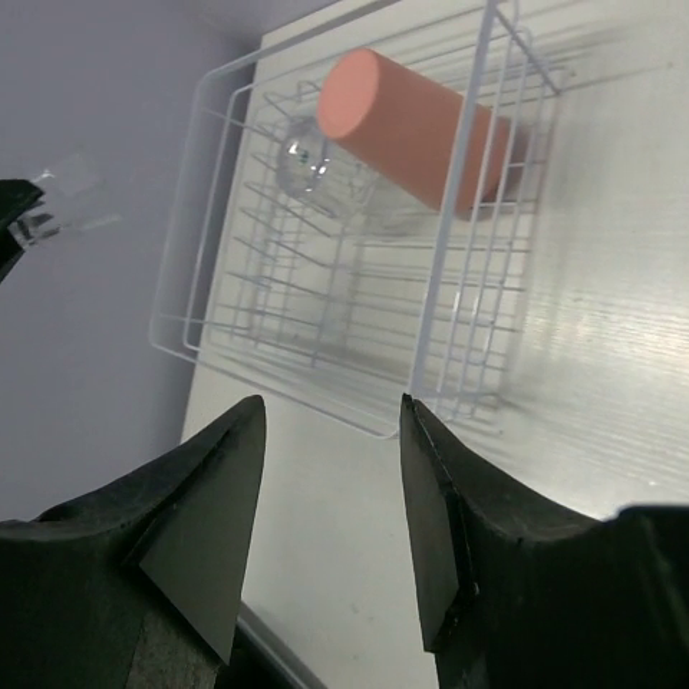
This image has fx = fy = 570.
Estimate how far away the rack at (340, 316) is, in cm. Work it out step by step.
True size: about 39.1 cm
Opposite edges: (320, 410), (390, 35)
Apparent size = sqrt((390 - 320)^2 + (410 - 35)^2) = 381 px
Depth = focal length * true size / apparent size = 570 * 39.1 / 381 = 58.5 cm
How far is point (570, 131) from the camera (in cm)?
41.0
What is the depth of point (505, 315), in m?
0.431
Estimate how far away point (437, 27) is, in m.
0.525
